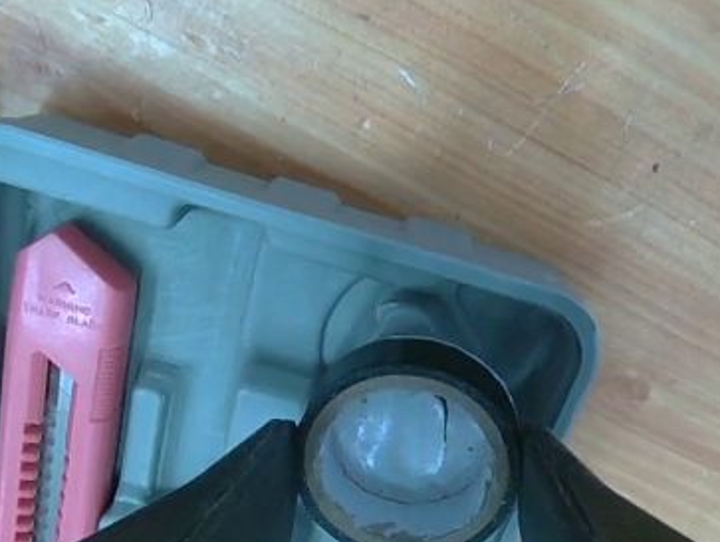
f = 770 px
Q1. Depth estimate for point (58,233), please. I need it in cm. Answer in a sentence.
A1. Point (58,233) sits 15.2 cm from the camera.

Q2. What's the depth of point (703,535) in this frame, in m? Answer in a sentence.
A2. The camera sees point (703,535) at a depth of 0.178 m.

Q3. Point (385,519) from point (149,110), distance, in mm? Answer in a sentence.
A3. A straight line from point (385,519) to point (149,110) would be 90 mm long.

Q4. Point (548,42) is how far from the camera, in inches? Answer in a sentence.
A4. The z-distance from the camera to point (548,42) is 5.5 in.

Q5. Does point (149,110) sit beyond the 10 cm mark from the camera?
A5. Yes.

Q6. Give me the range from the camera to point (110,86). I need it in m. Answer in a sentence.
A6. The z-distance from the camera to point (110,86) is 0.154 m.

